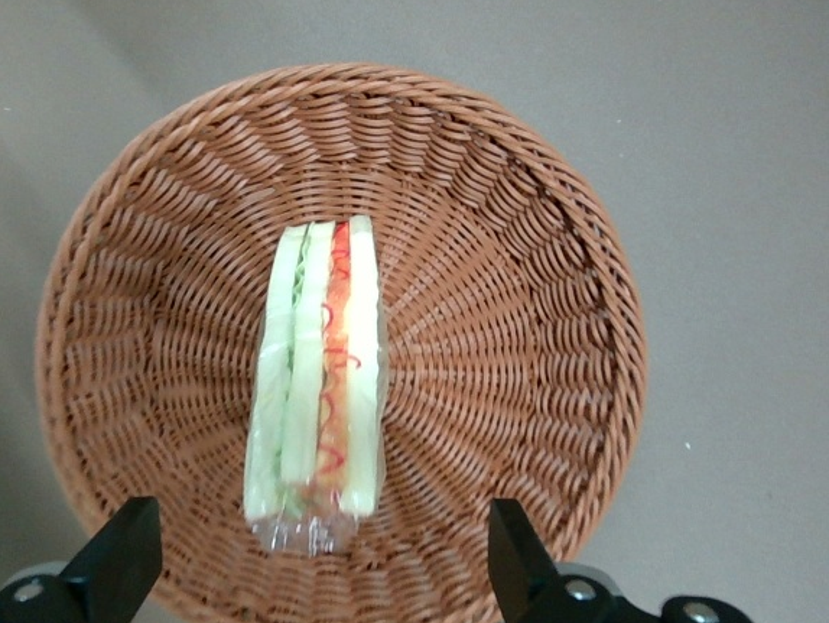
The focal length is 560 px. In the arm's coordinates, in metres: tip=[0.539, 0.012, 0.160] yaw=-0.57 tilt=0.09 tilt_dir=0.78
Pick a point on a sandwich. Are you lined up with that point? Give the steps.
Sandwich: pixel (319, 385)
Spot straight below the gripper: (335, 458)
Offset right in the picture ≈ -0.006 m
Offset up in the picture ≈ 0.025 m
Picture right, in the arm's axes = (cos(yaw), sin(yaw)) = (cos(-0.57), sin(-0.57)) = (0.842, -0.540)
Picture up, in the arm's axes = (-sin(yaw), cos(yaw)) = (0.540, 0.842)
Move = offset right · picture right + offset up · picture up = -0.006 · (0.842, -0.540) + 0.025 · (0.540, 0.842) = (0.008, 0.024) m
Goal = tip + move = (0.539, 0.012) + (0.008, 0.024) = (0.547, 0.036) m
Length of the move = √(0.008² + 0.024²) = 0.025 m
Lined up (within 0.02 m)? 0.025 ≥ 0.02, so no
